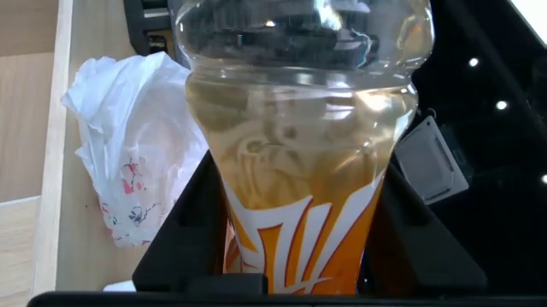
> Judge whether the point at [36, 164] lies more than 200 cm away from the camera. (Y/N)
N
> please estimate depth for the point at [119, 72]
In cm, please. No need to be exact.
Approximately 31 cm
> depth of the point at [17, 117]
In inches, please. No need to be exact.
Approximately 32 in
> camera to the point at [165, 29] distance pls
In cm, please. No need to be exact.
Approximately 84 cm
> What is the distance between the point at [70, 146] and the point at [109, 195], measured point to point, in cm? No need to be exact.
Approximately 8 cm
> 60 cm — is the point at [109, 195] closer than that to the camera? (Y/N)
Y
